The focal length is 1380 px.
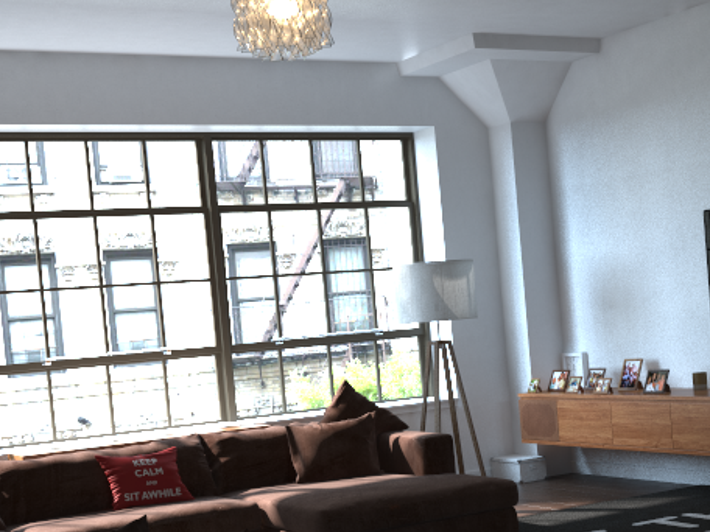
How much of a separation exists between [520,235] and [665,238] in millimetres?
1279

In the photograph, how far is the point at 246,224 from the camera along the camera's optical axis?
31.3 ft

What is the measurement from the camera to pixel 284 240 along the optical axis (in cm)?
966

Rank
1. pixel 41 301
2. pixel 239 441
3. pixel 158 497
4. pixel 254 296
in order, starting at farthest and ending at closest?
1. pixel 254 296
2. pixel 41 301
3. pixel 239 441
4. pixel 158 497

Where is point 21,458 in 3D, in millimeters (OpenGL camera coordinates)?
(-1885, -1100, -8077)

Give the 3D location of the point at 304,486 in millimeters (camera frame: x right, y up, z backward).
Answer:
(-279, -1217, -7653)

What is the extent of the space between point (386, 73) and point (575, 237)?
173 centimetres

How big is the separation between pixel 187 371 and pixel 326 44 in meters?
3.50

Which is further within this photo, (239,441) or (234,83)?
(234,83)

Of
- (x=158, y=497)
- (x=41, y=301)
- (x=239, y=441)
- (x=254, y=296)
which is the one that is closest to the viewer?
(x=158, y=497)

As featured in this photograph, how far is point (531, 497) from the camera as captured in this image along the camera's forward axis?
8794mm

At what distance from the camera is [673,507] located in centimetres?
774

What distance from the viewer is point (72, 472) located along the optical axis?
24.6 feet

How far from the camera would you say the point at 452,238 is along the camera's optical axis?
32.4 ft

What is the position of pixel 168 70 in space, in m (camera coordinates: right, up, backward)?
(-1.15, 1.22, -9.02)

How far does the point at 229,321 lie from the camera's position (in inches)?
371

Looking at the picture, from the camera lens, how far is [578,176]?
9612 mm

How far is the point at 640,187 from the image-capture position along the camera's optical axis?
9003 millimetres

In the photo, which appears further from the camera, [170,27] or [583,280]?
[583,280]

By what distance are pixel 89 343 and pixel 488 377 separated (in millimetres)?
2798

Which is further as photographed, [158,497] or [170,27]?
[170,27]

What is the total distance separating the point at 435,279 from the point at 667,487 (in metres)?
2.03

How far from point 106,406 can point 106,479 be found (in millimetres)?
1537
